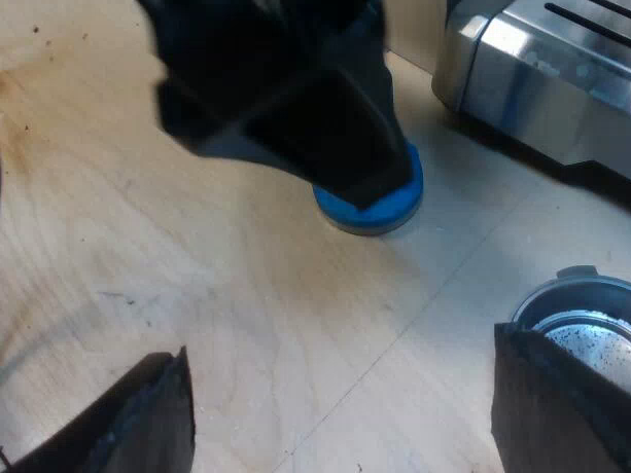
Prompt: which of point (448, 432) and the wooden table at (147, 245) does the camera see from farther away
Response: The wooden table at (147, 245).

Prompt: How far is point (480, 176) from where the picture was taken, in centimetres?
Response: 29.6 centimetres.

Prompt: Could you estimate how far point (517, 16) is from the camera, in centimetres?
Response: 26.8 centimetres.

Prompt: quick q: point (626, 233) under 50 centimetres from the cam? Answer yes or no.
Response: Yes.

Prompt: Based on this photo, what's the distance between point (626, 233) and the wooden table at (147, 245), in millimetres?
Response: 213 millimetres.

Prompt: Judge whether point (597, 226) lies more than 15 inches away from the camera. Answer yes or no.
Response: No.

